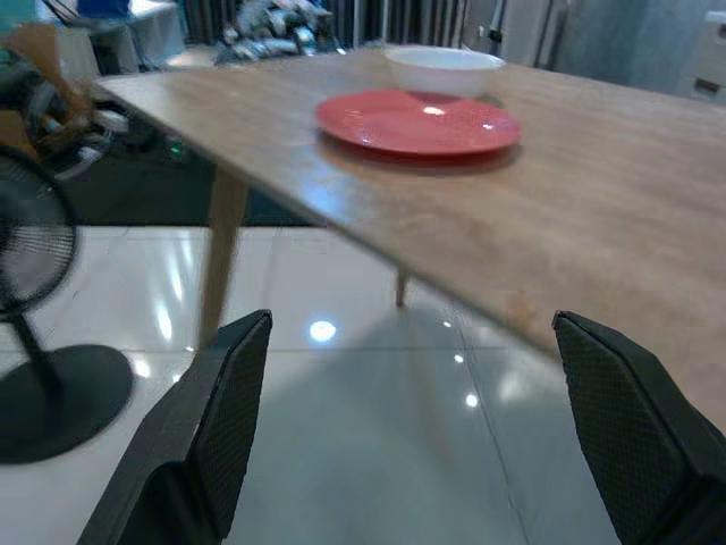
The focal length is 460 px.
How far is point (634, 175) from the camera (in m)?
0.394
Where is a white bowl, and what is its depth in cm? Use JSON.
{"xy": [445, 76], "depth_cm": 51.0}
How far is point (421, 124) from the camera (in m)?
0.447
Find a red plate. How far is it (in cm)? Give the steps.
Pixel: (439, 133)
Opposite edges: (316, 111), (518, 135)
Size in pixels = √((518 − 316)² + (135 − 111)²) = 203 px
Real size ≈ 18.7 cm
Depth = focal length × real size / size in pixels = 460 × 18.7 / 203 = 42.4 cm
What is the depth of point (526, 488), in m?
0.835
